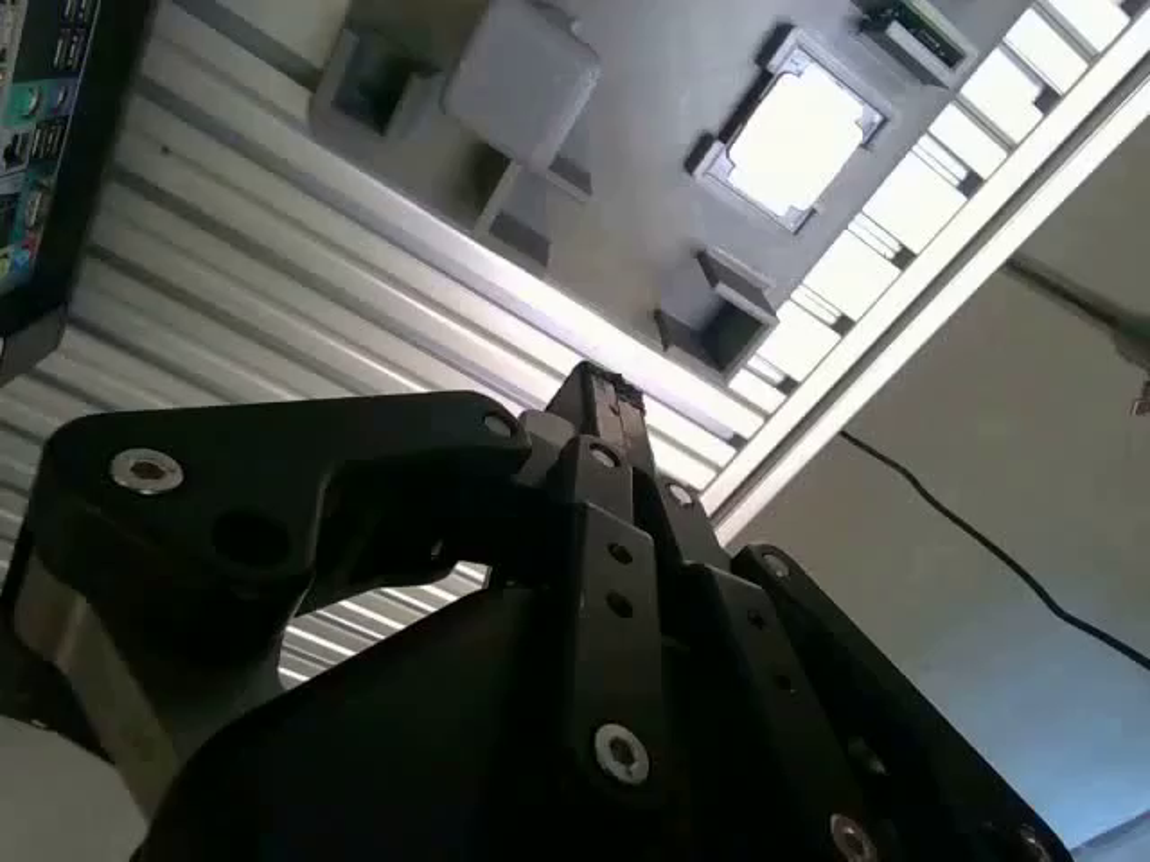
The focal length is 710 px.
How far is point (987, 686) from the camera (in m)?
1.772
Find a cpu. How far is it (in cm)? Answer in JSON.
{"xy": [796, 139], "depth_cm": 27.8}
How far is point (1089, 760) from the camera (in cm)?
195.8
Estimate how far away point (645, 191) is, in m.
0.302
